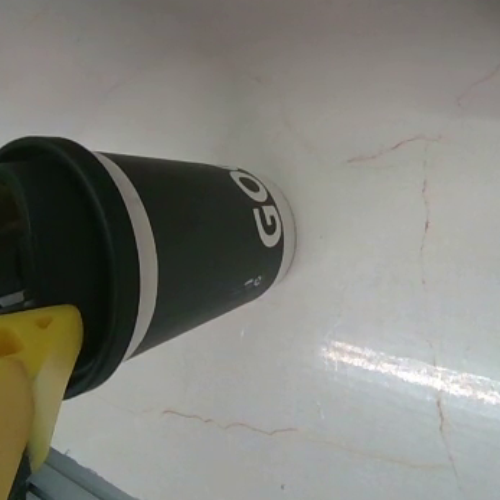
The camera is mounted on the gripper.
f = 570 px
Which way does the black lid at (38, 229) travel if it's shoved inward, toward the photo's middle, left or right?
right
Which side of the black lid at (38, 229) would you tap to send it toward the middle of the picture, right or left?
left
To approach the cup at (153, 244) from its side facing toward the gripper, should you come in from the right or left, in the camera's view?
right
